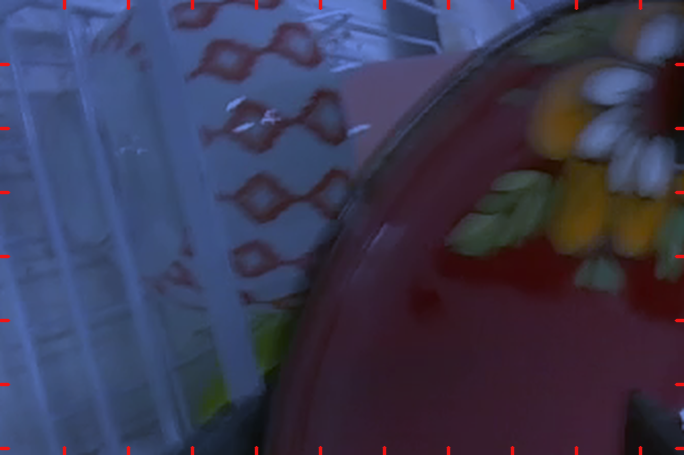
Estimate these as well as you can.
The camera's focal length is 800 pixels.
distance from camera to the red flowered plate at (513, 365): 17.7 centimeters
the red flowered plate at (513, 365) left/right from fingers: 1.4 centimeters to the right
